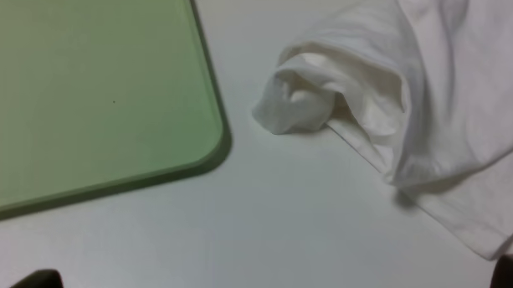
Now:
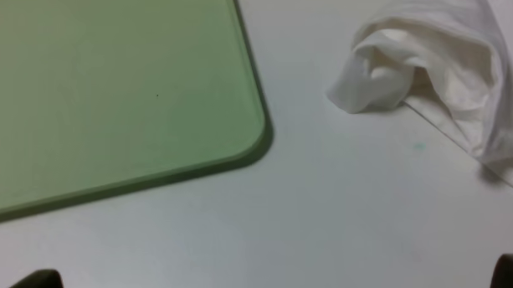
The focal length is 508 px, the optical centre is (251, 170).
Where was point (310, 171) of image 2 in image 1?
[270, 178]
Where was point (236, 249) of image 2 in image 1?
[194, 257]
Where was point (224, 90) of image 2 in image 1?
[184, 97]
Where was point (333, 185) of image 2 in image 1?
[292, 192]
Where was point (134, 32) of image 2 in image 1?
[91, 37]
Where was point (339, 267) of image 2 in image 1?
[297, 274]
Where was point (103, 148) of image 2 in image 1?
[57, 155]
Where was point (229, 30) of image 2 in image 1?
[189, 37]
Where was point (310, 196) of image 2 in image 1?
[269, 203]
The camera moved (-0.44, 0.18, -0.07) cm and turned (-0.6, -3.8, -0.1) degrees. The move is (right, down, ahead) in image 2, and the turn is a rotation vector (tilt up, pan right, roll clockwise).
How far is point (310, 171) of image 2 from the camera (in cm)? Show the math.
Match in image 1: (270, 178)
Lens distortion: small
With the camera's turn undone = (270, 178) rotated by (0.6, 3.8, 0.1) degrees = (304, 173)
Disparity in x = 304 − 310 = -6 px, too small to triangulate
Depth ≈ 34.5 cm
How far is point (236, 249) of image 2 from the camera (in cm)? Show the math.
Match in image 1: (194, 257)
Lens distortion: small
With the camera's turn undone = (194, 257) rotated by (0.6, 3.8, 0.1) degrees = (228, 251)
Disparity in x = 228 − 236 = -8 px, too small to triangulate
Depth ≈ 32.2 cm
